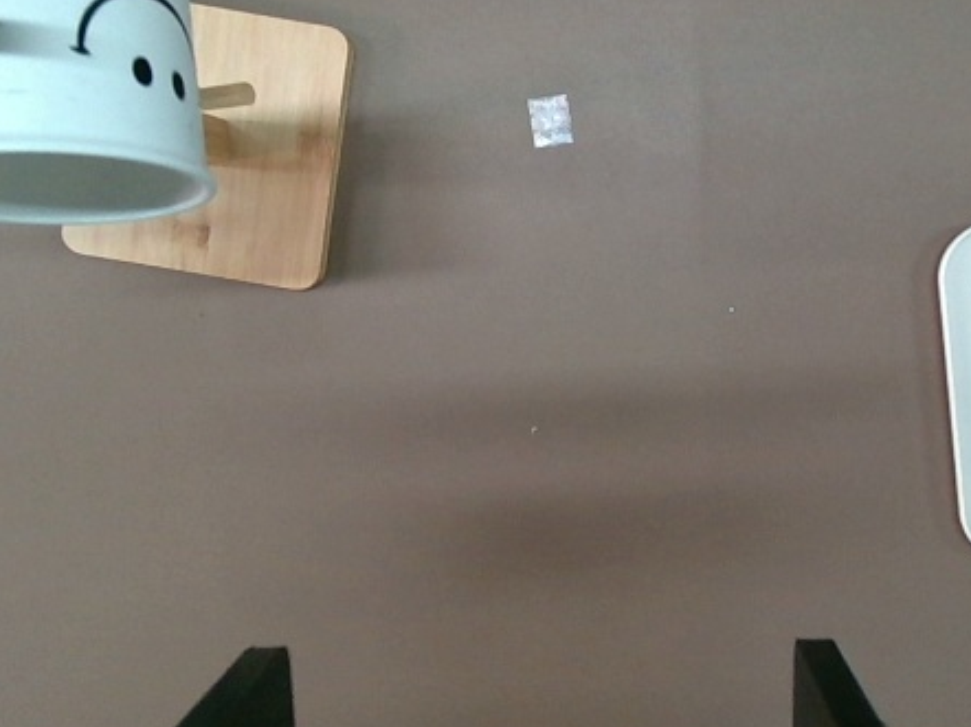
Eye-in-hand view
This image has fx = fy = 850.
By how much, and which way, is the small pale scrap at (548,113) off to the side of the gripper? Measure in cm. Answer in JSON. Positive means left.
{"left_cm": 2.4}
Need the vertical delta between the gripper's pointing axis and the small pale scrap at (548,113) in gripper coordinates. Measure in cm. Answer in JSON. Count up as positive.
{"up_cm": 17.0}
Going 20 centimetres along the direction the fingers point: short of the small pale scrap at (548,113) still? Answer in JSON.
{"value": true}
